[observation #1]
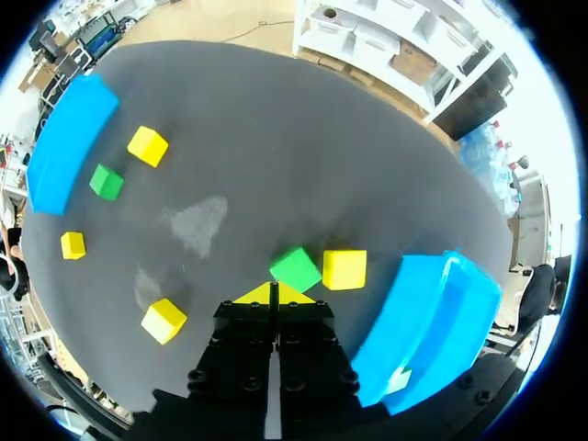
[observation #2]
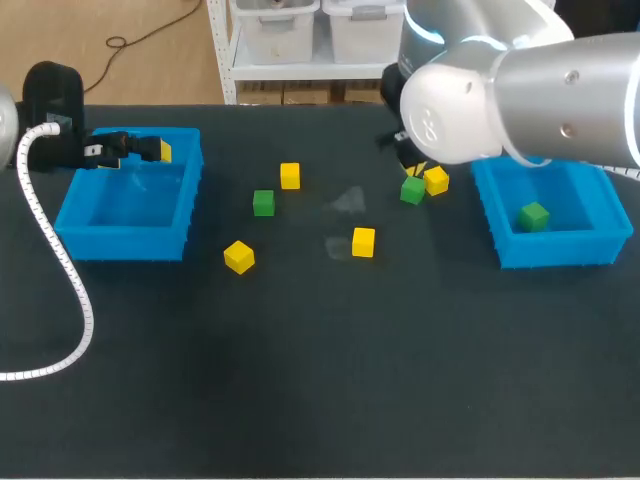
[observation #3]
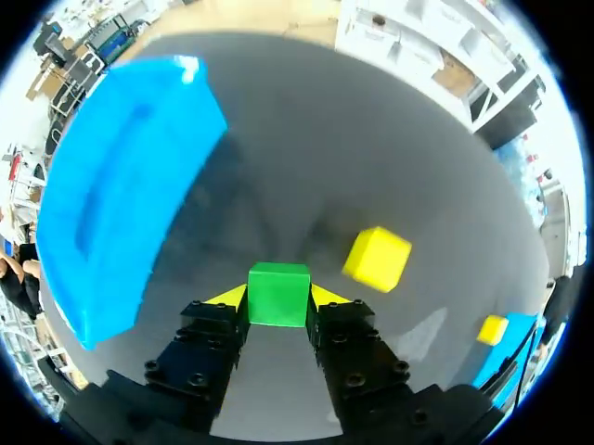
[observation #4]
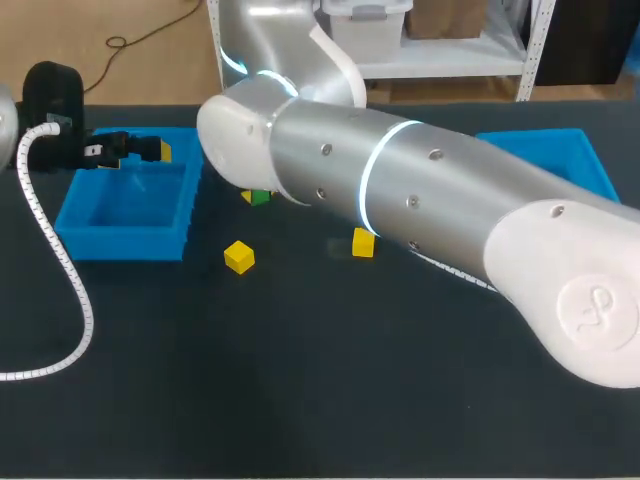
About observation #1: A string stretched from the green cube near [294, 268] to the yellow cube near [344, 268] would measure 39 millimetres.
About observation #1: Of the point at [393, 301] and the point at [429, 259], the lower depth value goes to the point at [429, 259].
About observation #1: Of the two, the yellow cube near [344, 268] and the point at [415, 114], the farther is the point at [415, 114].
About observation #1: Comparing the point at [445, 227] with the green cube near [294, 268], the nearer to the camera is the green cube near [294, 268].
